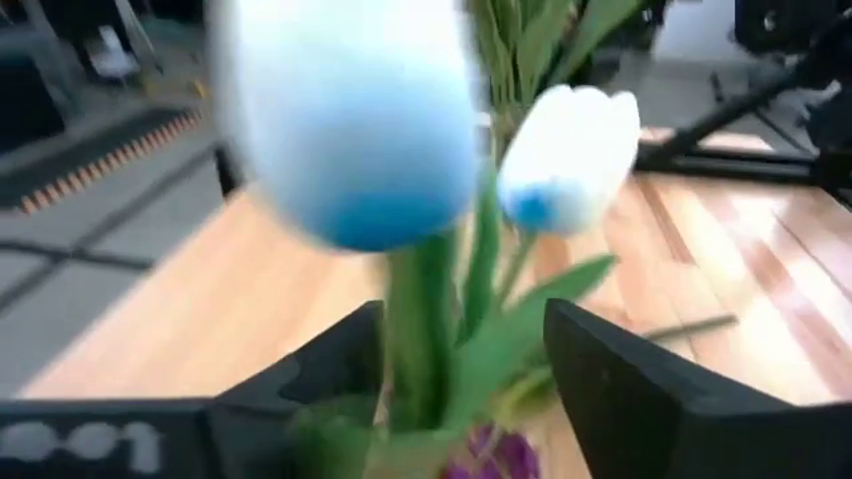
> Exercise: find the lateral displacement from the fingertips to the blue-white tulip at 575,144. In centimetres, please. Round it. Reply in plain English.
Roughly 3 centimetres right for the blue-white tulip at 575,144.
> How much further along its pointing direction must the tool tip go to reach the level of the blue-white tulip at 575,144? In centimetres, please. Round it. Reply in plain English.
Close to 3 centimetres.
> To get the blue-white tulip at 575,144 straight ahead of the gripper, up or down in its camera view? Reply in plain English.
Up, in the image.
